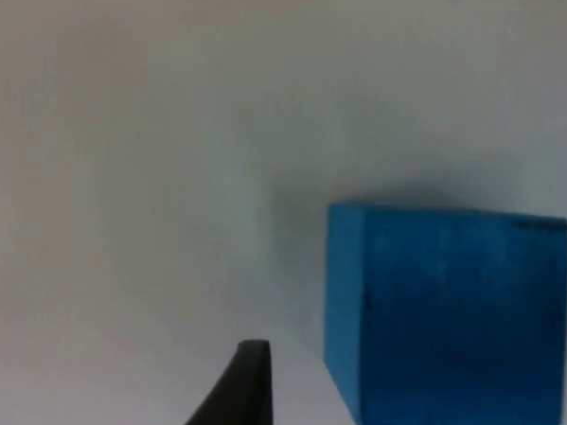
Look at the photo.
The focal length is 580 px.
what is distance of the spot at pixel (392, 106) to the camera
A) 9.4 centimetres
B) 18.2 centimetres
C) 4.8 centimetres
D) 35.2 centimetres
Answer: B) 18.2 centimetres
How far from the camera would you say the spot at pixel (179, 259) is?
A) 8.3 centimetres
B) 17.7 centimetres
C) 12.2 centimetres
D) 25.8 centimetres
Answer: B) 17.7 centimetres
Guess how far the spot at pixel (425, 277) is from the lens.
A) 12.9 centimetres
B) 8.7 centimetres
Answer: A) 12.9 centimetres
